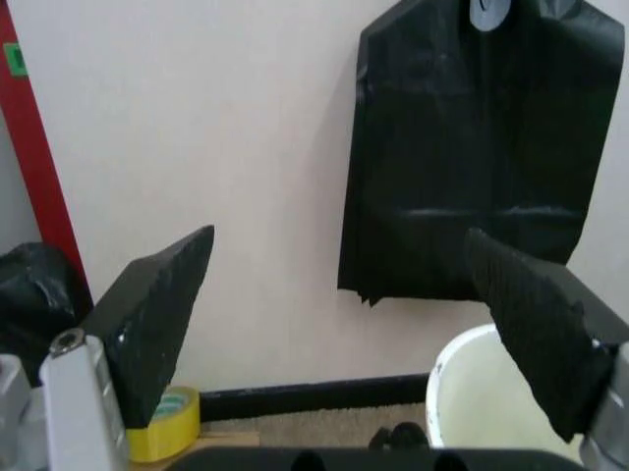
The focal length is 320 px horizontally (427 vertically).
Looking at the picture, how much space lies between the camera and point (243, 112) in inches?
18.05

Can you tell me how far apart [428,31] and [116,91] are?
0.425 m

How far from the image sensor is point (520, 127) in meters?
0.411

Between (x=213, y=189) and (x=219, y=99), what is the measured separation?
103 millimetres

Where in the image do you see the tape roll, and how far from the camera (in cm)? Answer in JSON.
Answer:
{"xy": [167, 424], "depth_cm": 49.9}

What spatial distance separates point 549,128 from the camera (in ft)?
1.310

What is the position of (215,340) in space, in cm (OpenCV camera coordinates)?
(-17.8, 13.8, 57.8)

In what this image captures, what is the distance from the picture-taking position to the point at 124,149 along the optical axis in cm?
46.6

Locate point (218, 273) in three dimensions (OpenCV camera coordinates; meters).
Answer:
(-0.160, 0.041, 0.536)

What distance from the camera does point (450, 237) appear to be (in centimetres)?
46.6

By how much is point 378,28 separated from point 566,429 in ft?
1.239

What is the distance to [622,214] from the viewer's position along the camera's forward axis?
54.3 centimetres

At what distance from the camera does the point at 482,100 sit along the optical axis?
40.9 cm

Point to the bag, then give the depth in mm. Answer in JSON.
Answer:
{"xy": [483, 167], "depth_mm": 433}

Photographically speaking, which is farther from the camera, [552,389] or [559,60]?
[559,60]

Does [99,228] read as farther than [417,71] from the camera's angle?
Yes

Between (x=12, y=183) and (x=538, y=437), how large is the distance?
37.85 inches

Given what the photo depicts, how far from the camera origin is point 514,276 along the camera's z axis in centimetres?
9.6

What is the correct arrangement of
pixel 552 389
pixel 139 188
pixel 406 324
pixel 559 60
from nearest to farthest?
pixel 552 389, pixel 559 60, pixel 139 188, pixel 406 324
